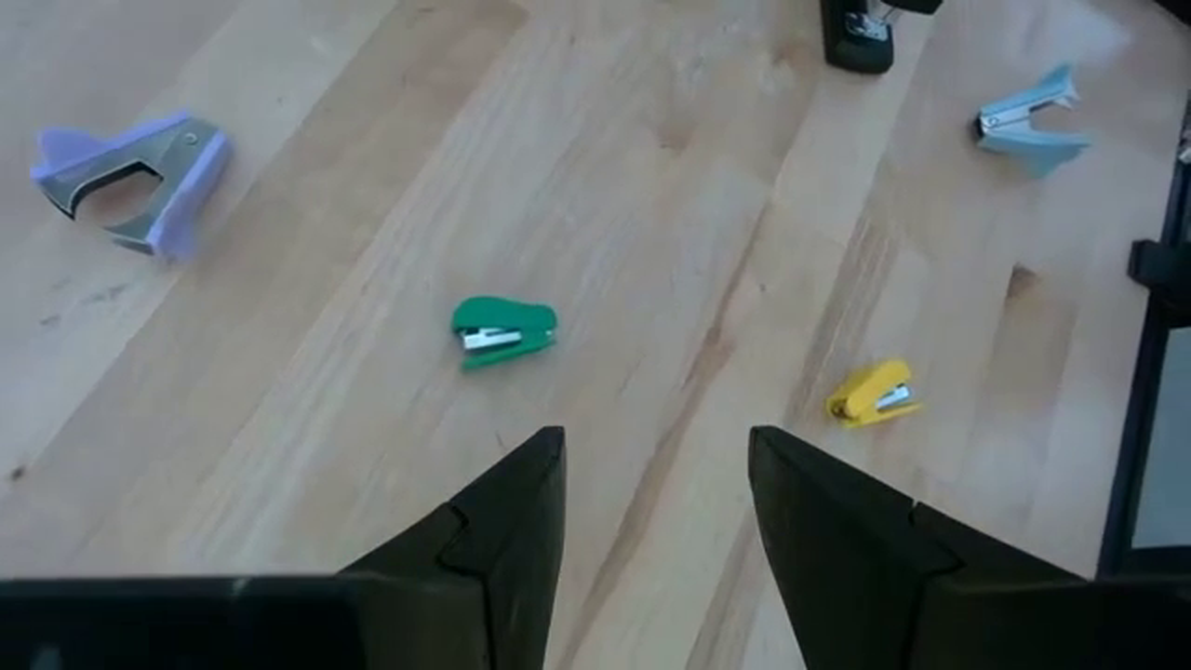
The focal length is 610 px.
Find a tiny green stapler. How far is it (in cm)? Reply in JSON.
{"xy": [503, 326], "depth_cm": 22.6}
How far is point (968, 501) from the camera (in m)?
0.283
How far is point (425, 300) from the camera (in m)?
0.235
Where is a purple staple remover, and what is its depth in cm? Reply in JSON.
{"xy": [175, 147], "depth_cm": 21.1}
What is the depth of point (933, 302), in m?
0.301
